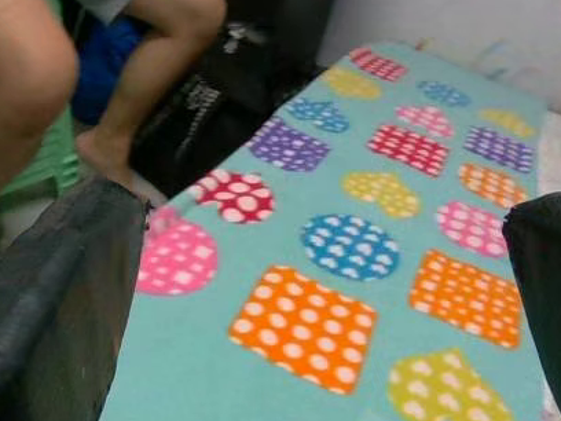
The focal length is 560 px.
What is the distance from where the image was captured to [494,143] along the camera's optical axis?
41.67 inches

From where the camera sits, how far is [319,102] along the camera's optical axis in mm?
1002

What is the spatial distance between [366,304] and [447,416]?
0.141 m

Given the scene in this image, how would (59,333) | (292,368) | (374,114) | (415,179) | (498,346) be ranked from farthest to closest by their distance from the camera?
(374,114)
(415,179)
(498,346)
(292,368)
(59,333)

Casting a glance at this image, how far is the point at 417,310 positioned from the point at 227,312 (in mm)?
216

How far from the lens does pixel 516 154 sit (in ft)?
3.426

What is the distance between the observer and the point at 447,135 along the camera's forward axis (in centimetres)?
103.2

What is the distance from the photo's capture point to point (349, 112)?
3.297ft

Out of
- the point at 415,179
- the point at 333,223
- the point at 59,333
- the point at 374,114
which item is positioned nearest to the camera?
the point at 59,333

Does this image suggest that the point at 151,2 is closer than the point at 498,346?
No

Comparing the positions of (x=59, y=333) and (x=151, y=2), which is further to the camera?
(x=151, y=2)

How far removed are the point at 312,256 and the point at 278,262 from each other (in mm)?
48

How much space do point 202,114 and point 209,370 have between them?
81.9 cm

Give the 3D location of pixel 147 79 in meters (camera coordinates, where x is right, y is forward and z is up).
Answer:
(-0.250, 1.042, 0.247)

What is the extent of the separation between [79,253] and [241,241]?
0.570 metres

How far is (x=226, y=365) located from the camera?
0.497m

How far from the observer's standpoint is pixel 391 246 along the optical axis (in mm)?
710

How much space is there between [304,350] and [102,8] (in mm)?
727

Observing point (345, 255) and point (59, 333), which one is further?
point (345, 255)

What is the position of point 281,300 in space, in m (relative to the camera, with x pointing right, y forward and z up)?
(0.000, 0.581, -0.093)

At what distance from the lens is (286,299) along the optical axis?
0.585 meters

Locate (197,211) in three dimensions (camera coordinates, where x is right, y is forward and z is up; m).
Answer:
(-0.099, 0.661, -0.001)

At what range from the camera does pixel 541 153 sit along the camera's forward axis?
1091 millimetres
